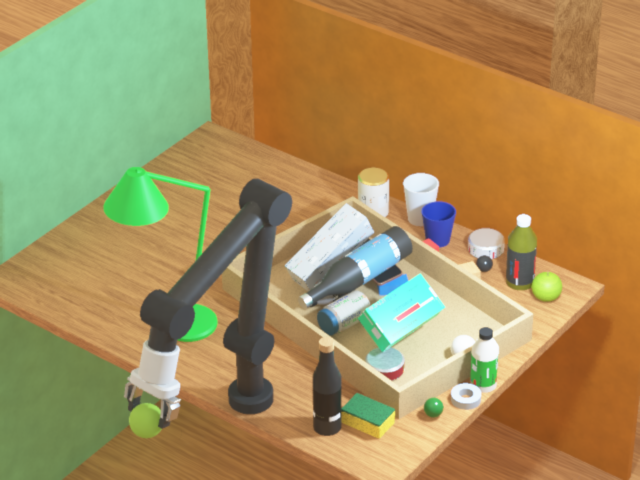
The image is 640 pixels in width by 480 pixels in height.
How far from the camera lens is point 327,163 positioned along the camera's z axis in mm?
5314

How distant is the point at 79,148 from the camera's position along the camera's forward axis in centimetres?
479.3

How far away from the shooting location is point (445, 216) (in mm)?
4757

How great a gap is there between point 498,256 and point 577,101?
1.334ft

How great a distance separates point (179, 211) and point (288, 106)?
0.57 metres

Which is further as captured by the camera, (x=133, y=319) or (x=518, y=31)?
(x=518, y=31)

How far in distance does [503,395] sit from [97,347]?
52.29 inches

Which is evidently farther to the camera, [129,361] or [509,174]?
[509,174]

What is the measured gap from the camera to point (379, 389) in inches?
167.94

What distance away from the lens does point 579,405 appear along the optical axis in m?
5.18

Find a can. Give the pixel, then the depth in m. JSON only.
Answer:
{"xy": [374, 189], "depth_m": 4.773}

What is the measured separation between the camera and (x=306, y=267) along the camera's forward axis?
14.977 feet

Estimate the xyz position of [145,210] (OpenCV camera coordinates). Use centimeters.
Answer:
(-36.6, -6.2, 421.7)

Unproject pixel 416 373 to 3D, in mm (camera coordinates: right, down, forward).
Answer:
(210, 290, 4370)

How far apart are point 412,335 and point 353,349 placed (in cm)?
14.0

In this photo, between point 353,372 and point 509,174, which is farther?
point 509,174

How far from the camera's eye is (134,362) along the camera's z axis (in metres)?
4.41

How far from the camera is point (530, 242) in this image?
453.5 cm
